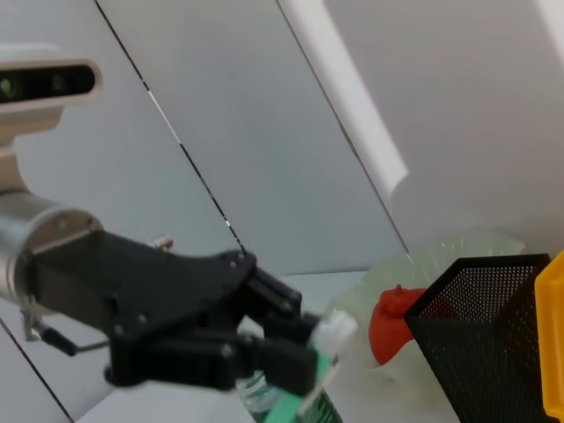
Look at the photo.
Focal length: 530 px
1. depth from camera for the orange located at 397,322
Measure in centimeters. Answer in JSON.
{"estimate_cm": 48.4}
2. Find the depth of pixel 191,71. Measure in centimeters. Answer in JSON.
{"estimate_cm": 83.6}
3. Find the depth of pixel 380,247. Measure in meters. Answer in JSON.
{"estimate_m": 0.739}
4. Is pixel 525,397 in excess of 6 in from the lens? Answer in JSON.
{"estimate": true}
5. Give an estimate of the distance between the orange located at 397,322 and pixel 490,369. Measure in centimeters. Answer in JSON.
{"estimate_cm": 16.3}
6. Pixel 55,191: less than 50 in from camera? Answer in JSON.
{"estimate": true}
